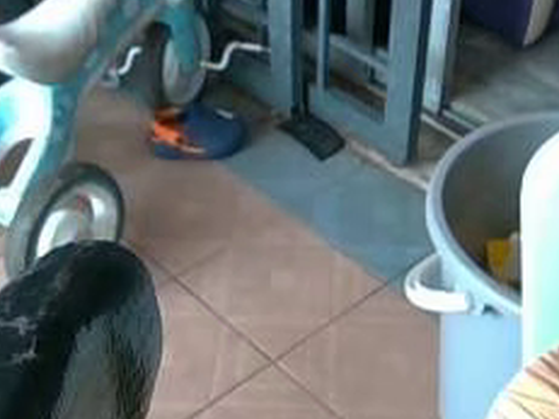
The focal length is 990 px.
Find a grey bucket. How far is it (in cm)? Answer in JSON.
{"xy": [473, 190], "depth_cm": 92.9}
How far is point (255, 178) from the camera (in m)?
1.29
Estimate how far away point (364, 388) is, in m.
1.05
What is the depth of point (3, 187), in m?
1.18
